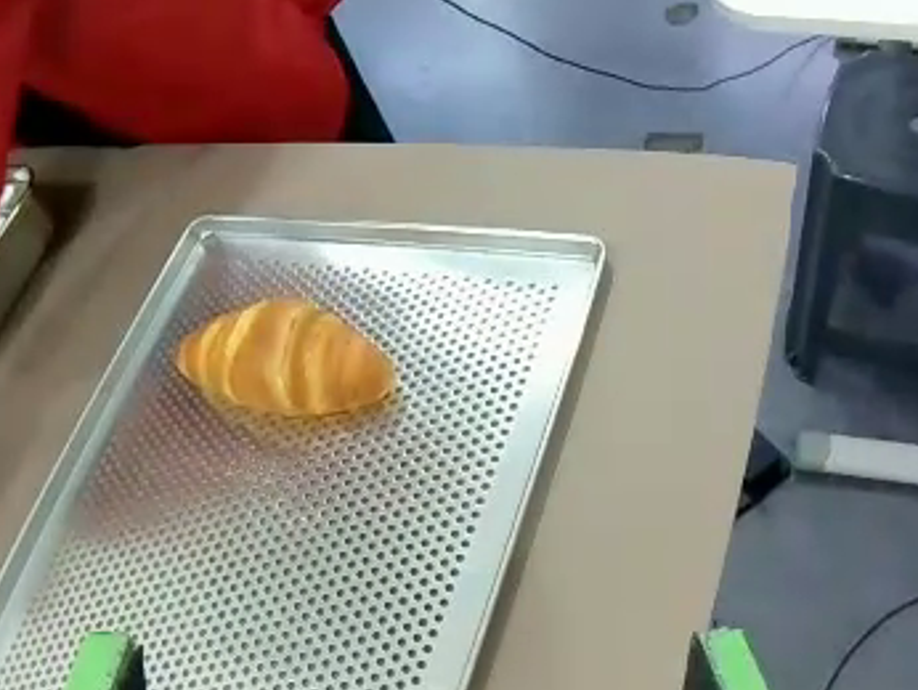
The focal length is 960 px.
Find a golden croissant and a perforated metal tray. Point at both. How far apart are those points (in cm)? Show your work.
Golden croissant: at (282, 356), depth ~ 52.5 cm
Perforated metal tray: at (303, 569), depth ~ 49.8 cm
Difference in the image plane ~ 11.3 cm
Depth difference = 52.5 - 49.8 = 2.7 cm
Straight-line distance = sqrt(difference in the image plane**2 + depth difference**2) = sqrt(11.3**2 + 2.7**2) = 11.6 cm
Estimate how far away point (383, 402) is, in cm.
54.0
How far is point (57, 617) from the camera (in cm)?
53.1
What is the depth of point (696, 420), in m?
0.473
